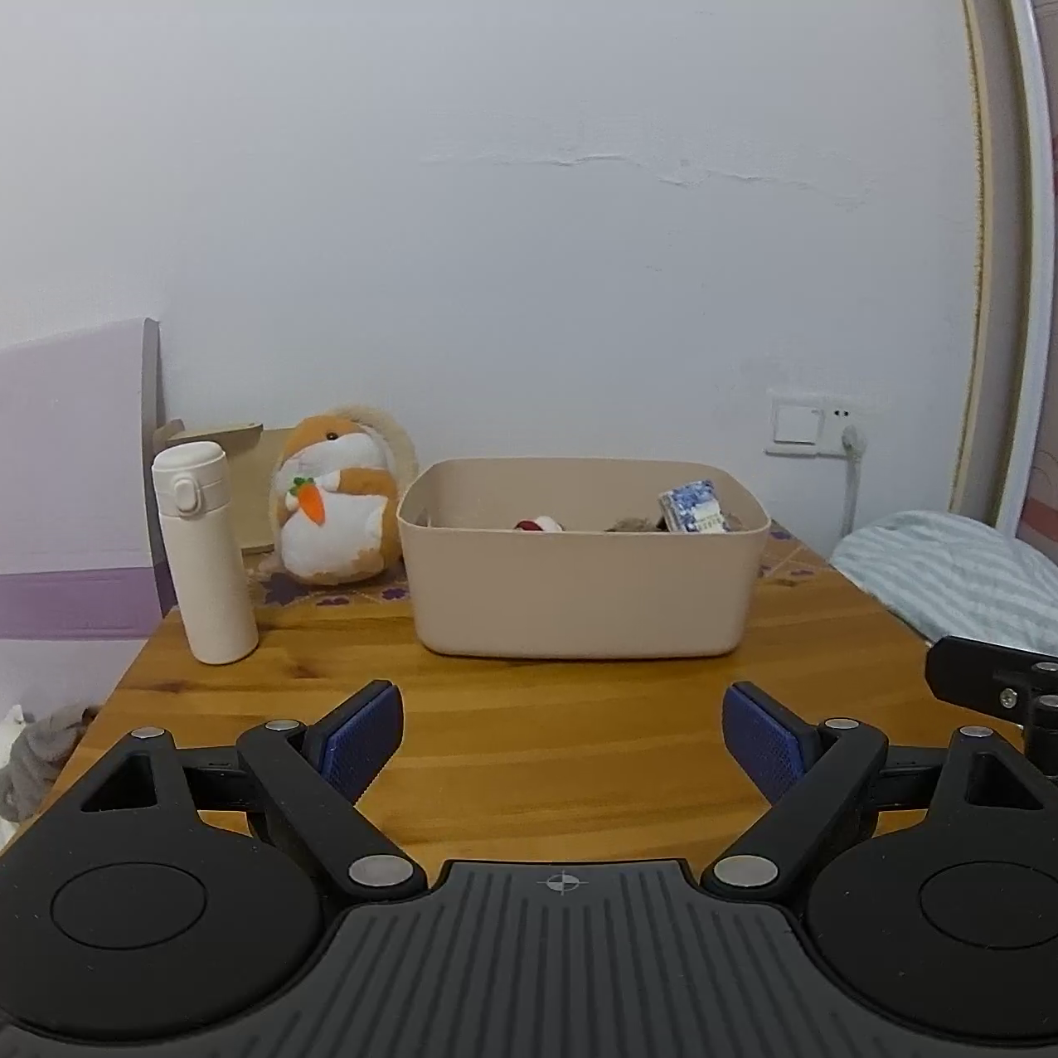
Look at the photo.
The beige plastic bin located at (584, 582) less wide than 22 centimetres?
Nope.
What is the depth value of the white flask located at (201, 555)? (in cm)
42.8 centimetres.
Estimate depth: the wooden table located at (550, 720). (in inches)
16.9 inches.
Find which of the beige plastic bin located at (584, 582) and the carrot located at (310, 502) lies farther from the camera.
The carrot.
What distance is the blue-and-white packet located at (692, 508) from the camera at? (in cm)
47.8 centimetres.
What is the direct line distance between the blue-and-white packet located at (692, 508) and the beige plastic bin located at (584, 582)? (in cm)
10.5 centimetres.
